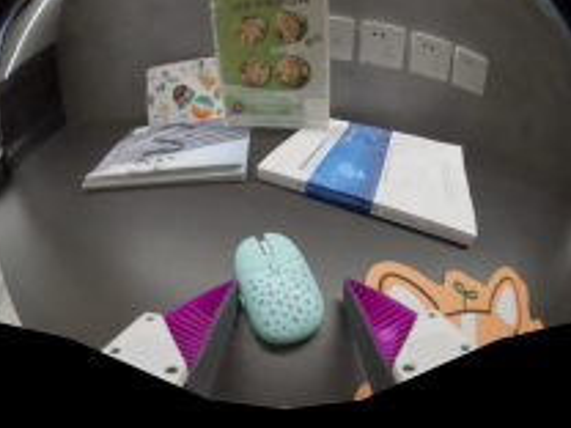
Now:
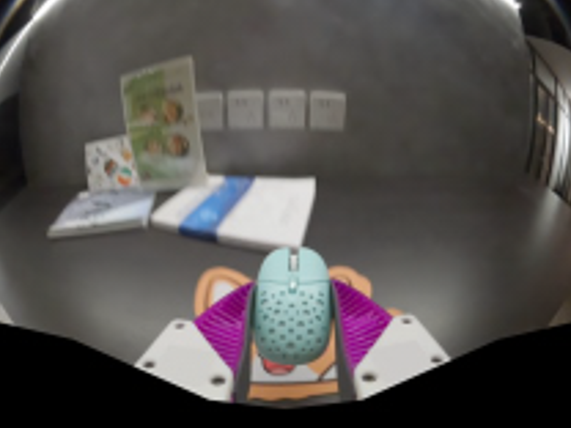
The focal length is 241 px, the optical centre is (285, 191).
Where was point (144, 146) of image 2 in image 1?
[239, 69]
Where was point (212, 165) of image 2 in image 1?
[333, 106]
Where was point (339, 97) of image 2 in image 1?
[481, 59]
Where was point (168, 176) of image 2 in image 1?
[271, 111]
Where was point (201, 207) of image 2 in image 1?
[334, 159]
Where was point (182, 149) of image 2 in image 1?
[300, 77]
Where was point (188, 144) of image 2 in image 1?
[309, 71]
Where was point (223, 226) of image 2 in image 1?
[377, 191]
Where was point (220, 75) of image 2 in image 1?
out of view
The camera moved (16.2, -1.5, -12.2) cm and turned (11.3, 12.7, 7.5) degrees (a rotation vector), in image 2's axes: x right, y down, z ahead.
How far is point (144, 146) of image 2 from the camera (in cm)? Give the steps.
In image 1: (239, 69)
Lens distortion: too large to triangulate
Estimated depth ≈ 52.7 cm
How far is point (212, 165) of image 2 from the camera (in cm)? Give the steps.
In image 1: (333, 106)
Lens distortion: small
Without the rotation = (333, 106) rotated by (-11.3, -12.7, -7.5) degrees = (270, 156)
Parallax in x = 270 − 212 = 58 px
Pixels from centre = 270 − 285 = -15 px
Depth = (focal length × move right − pixels from centre × move ahead) ÷ parallax = (241 × 16.2 − (-15) × (-12.2)) ÷ 58 = (3904.2 − 183) ÷ 58 = 3721.2 ÷ 58 = 64.2 cm
